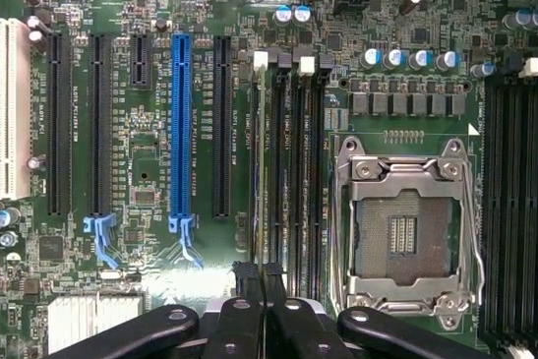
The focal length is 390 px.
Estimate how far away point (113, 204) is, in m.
0.198
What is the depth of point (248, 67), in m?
0.199
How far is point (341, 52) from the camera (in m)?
0.201
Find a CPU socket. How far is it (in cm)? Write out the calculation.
Location: (411, 255)
Endpoints: (344, 237), (473, 228)
Size in pixels = sqrt((473 - 344)^2 + (237 - 228)^2) = 129 px
Real size ≈ 6.9 cm
Depth = focal length * real size / size in pixels = 390 * 6.9 / 129 = 20.9 cm
